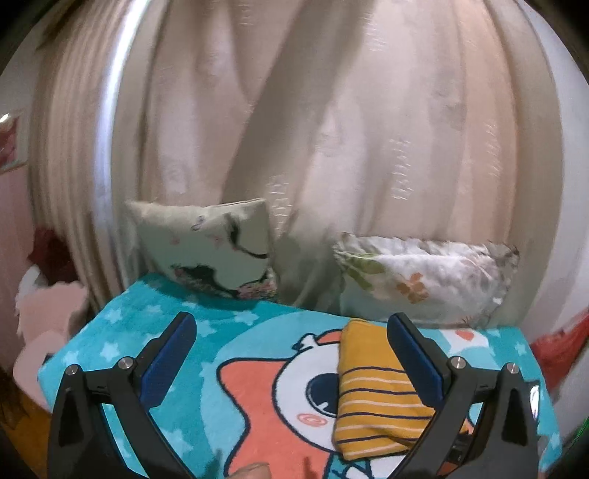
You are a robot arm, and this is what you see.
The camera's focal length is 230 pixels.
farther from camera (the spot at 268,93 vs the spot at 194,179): spot at 194,179
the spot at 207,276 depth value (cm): 47.4
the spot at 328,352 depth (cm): 40.8
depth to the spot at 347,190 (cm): 44.2
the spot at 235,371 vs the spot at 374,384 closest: spot at 374,384
